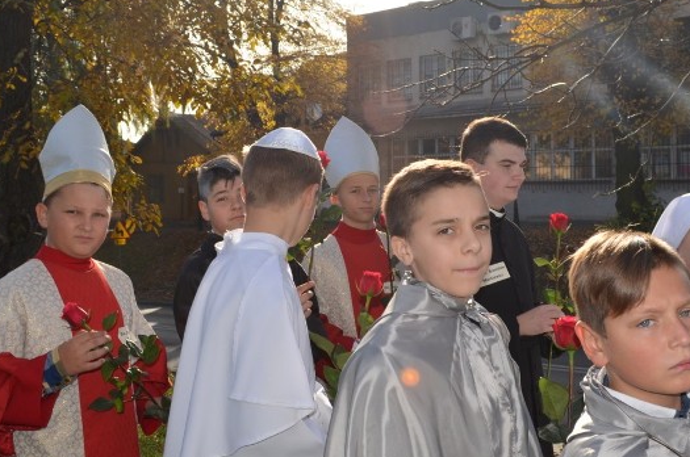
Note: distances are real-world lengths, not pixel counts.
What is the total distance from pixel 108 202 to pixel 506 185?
1.77 metres

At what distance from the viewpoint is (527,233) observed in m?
28.2

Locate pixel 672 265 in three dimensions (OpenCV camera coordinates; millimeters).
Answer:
(827, 95, 2500)

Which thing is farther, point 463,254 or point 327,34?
point 327,34

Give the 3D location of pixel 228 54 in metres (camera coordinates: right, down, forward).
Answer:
(-1.38, -2.06, 11.79)

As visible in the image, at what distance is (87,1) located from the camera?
457 inches

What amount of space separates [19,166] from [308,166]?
9043 mm

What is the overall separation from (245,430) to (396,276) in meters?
1.60

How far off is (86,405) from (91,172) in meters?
0.97

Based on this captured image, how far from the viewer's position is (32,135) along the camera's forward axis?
451 inches

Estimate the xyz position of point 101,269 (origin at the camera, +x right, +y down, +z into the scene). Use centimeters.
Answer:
(-110, 19, 458)

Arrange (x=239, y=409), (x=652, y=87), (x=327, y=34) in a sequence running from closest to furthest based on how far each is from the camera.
(x=239, y=409) → (x=652, y=87) → (x=327, y=34)

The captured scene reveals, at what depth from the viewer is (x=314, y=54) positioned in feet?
96.1

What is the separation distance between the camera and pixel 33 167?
1163 centimetres

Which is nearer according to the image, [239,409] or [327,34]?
[239,409]

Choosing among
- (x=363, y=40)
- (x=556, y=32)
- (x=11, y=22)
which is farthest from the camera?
(x=363, y=40)

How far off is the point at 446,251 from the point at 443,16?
129ft

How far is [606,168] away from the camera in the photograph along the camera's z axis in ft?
114

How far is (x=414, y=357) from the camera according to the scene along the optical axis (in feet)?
8.71

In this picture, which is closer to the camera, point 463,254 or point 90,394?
point 463,254

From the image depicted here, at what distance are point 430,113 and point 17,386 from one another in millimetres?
33860

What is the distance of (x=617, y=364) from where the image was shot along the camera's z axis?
2.47m

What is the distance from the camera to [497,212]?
464cm
